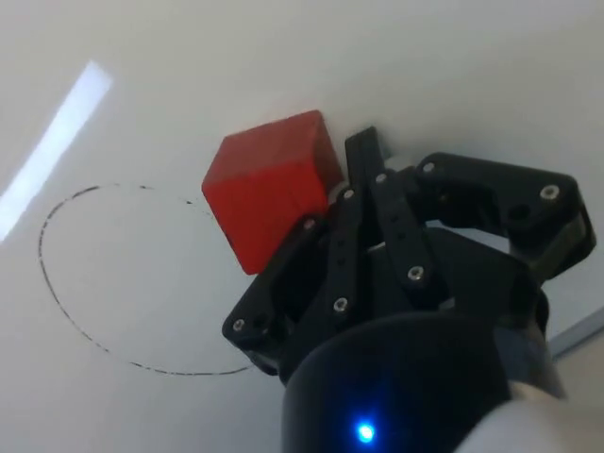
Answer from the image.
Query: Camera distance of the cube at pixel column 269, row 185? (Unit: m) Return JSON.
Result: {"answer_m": 0.226}
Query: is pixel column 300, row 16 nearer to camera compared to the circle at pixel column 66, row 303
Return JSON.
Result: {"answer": true}
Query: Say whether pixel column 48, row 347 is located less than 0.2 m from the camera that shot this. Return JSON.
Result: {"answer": false}
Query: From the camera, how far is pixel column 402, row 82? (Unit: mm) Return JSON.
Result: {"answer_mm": 250}
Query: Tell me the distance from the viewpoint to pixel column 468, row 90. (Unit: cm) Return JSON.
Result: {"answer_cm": 24.9}
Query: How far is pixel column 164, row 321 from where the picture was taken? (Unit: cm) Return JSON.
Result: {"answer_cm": 35.1}
